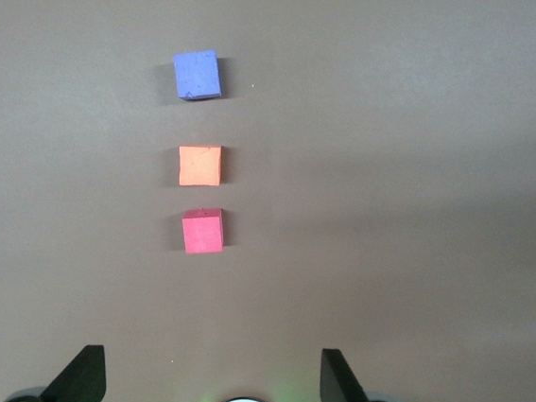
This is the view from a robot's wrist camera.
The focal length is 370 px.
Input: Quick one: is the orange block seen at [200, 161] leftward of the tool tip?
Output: Yep
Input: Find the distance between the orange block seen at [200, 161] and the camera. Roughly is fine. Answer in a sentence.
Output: Relative to the camera, the orange block seen at [200, 161] sits at a depth of 0.56 meters.
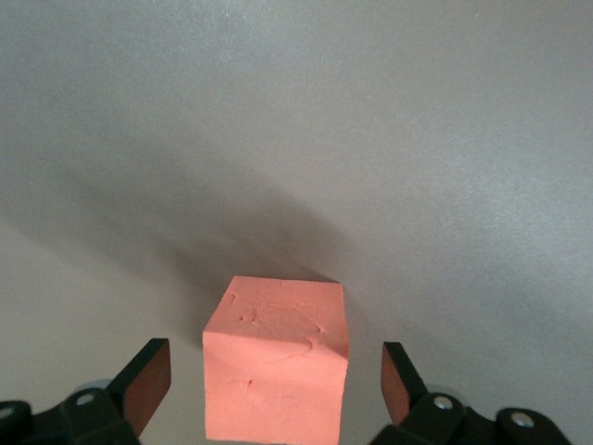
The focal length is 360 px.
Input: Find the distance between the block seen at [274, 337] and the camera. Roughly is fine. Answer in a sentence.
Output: Relative to the camera, the block seen at [274, 337] sits at a depth of 0.14 meters.
